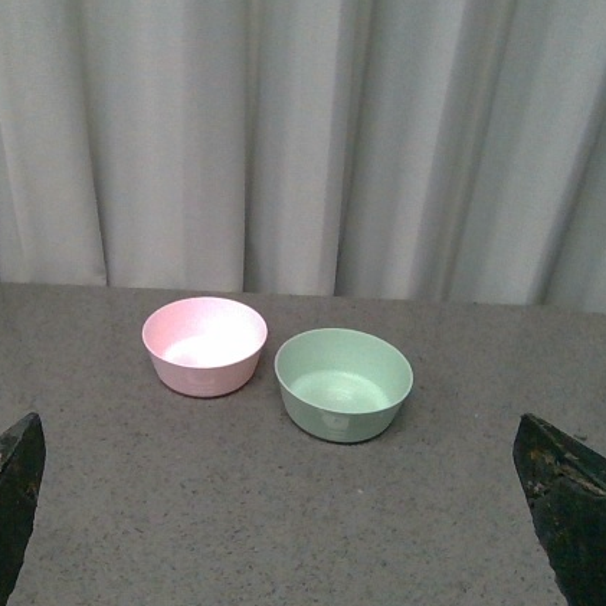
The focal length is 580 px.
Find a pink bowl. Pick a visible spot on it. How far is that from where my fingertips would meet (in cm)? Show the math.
Where the fingertips would meet: at (266, 429), depth ≈ 10.0 cm
Pink bowl: at (206, 340), depth ≈ 60.8 cm
Forward = object depth − fingertip depth = 60.8 − 10.0 = 50.8 cm
Right of the fingertips ≈ -2.3 cm
Down from the fingertips ≈ 2.0 cm
Straight-line distance = √(forward² + right² + down²) = √(50.8² + (-2.3)² + 2.0²) = 50.9 cm
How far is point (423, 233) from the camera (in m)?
0.667
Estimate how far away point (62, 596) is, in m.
0.367
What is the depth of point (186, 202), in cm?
64.9
